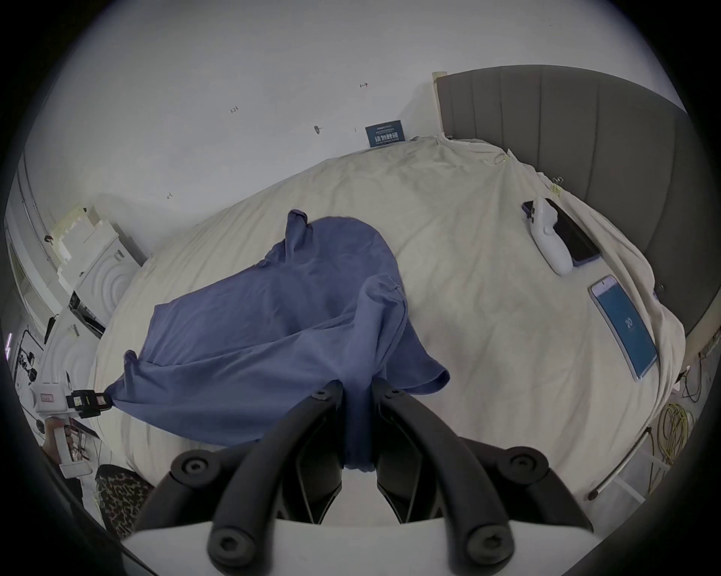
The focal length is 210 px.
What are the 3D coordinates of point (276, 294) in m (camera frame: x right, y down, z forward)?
(-0.125, 0.009, 0.301)

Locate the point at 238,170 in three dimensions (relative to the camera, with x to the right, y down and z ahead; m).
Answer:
(-0.641, -0.620, 0.884)

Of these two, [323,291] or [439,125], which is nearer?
[323,291]

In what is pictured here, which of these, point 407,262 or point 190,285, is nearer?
point 407,262

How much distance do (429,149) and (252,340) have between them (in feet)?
2.446

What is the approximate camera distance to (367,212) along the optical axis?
41.5cm

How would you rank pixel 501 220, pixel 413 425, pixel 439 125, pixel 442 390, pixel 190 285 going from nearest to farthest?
pixel 413 425 → pixel 442 390 → pixel 501 220 → pixel 190 285 → pixel 439 125

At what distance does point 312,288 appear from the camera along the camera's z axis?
0.949ft

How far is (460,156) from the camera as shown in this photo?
50.0 cm

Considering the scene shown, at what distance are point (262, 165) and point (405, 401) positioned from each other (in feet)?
3.863

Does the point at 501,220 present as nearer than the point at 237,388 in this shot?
No

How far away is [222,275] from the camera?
42.5cm

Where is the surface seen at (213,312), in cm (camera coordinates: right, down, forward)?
(-26.2, 4.3, 32.0)

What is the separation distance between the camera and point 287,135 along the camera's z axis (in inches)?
32.01

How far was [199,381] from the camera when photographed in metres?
0.211

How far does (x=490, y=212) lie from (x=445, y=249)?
4.97 inches

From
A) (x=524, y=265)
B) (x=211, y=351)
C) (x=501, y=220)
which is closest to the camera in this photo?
(x=524, y=265)

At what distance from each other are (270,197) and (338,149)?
435 mm

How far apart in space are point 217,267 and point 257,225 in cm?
17.2

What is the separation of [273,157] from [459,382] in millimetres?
1152

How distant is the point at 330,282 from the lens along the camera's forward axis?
0.289m

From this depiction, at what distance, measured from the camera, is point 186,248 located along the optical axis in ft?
2.323

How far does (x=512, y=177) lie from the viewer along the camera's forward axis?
0.346m
